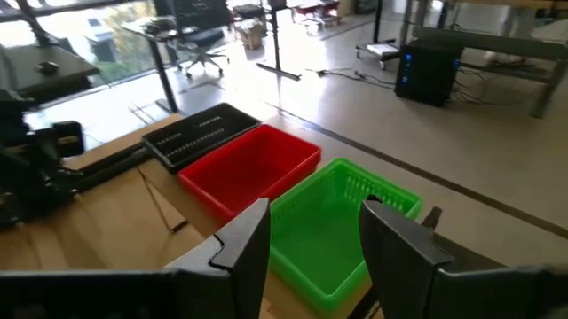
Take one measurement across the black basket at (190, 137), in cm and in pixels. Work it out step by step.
Actual span ≈ 16.3 cm
Opposite edges: (155, 157), (236, 110)
Span in the image = √((236 − 155)² + (157 − 110)²) = 94 px
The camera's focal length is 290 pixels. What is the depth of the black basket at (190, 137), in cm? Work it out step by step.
Depth = focal length × actual span ÷ span in the image = 290 × 16.3 ÷ 94 = 50.3 cm
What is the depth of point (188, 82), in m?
3.458
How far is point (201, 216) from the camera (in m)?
0.398
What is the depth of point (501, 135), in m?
2.266
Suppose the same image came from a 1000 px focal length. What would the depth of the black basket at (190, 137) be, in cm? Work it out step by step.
Depth = focal length × actual span ÷ span in the image = 1000 × 16.3 ÷ 94 = 173.4 cm
